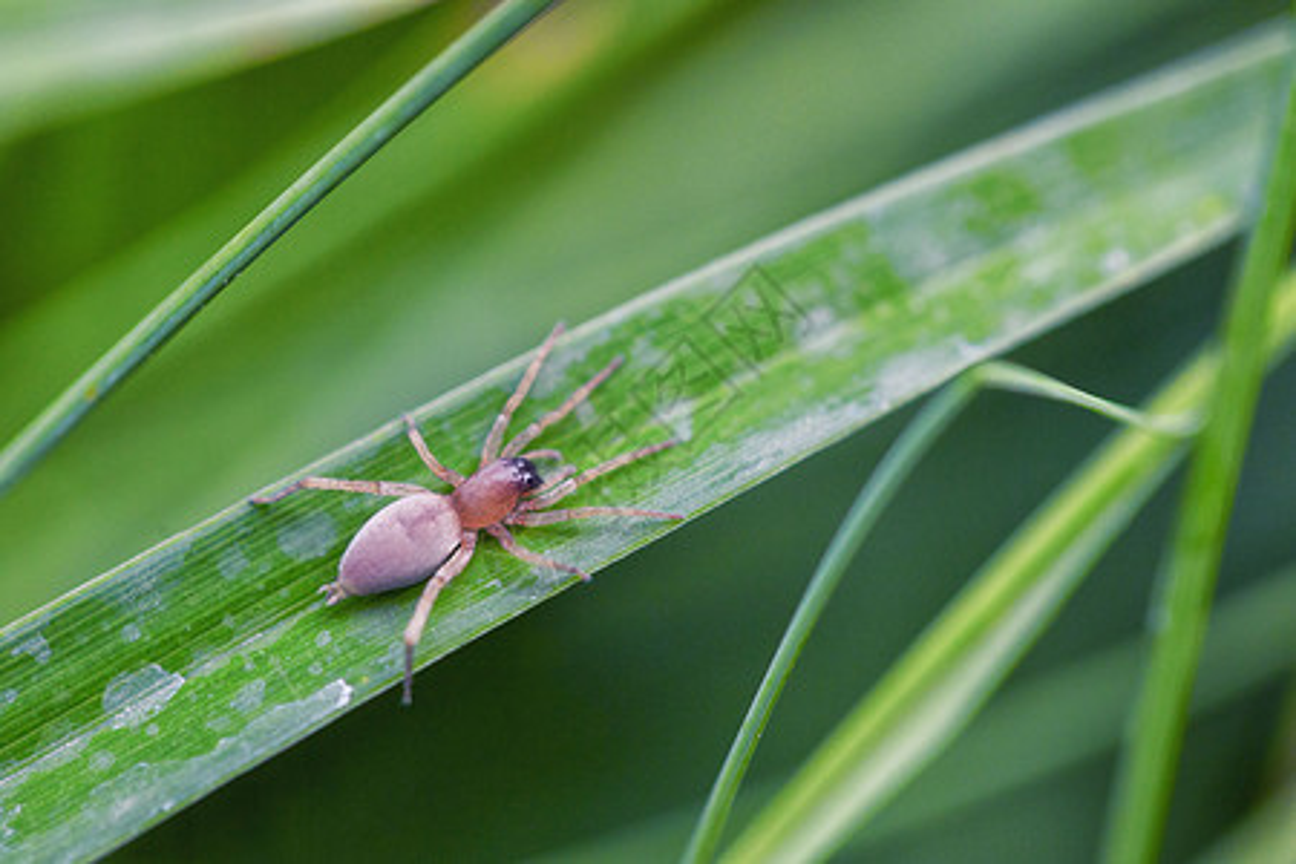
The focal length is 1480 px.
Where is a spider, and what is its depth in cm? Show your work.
Location: (465, 508)
Edges: (321, 588), (672, 444)
Size in the image = sqrt((672 - 321)^2 + (588 - 444)^2) = 379 px
Actual size: about 1.2 cm
Depth = focal length * actual size / size in the image = 1480 * 1.2 / 379 = 4.7 cm
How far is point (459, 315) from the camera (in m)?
0.052
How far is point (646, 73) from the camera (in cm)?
5.5
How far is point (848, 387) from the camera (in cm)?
4.5
